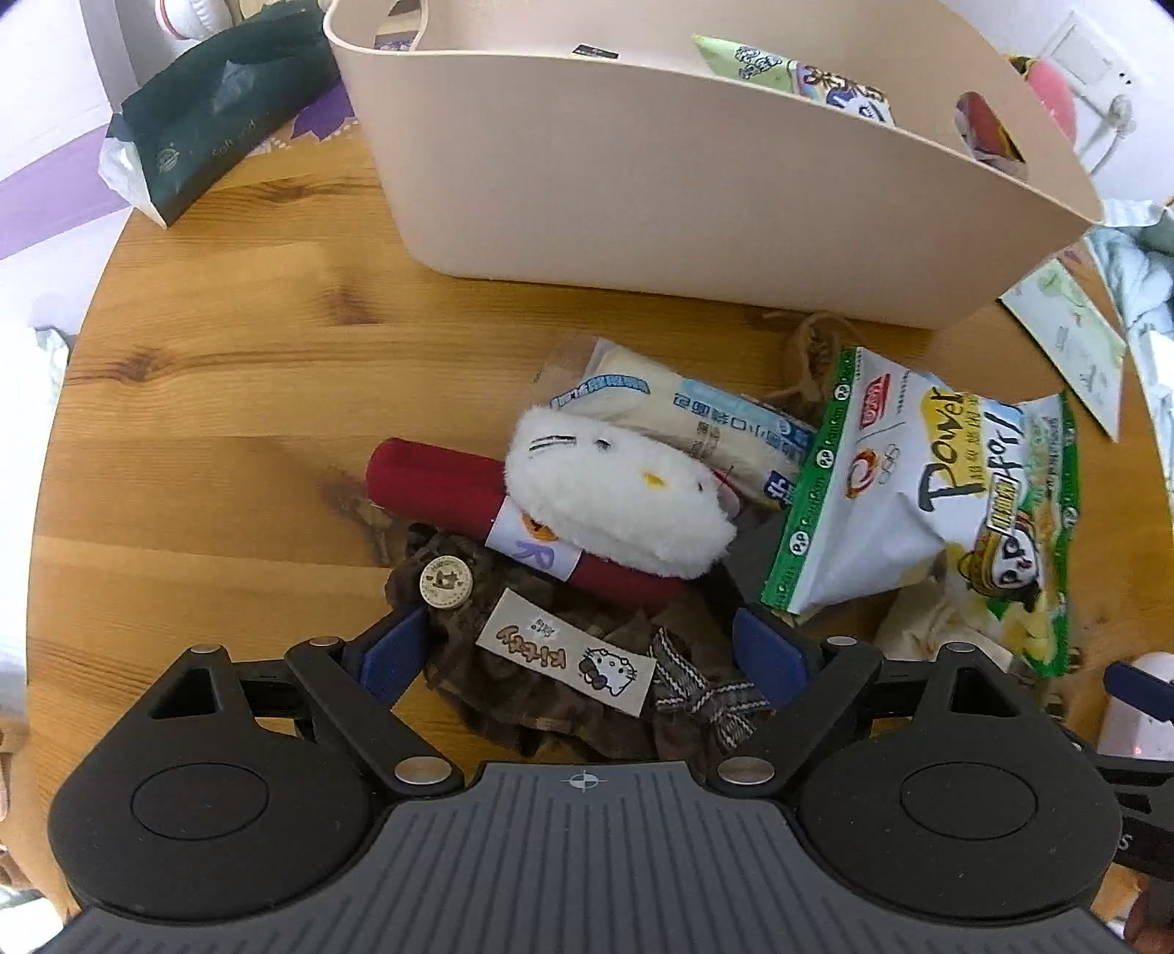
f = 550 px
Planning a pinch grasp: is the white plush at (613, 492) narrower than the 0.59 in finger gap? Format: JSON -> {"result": false}
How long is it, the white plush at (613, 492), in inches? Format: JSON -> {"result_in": 2.7}
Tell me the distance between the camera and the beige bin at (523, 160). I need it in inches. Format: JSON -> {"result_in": 5.3}
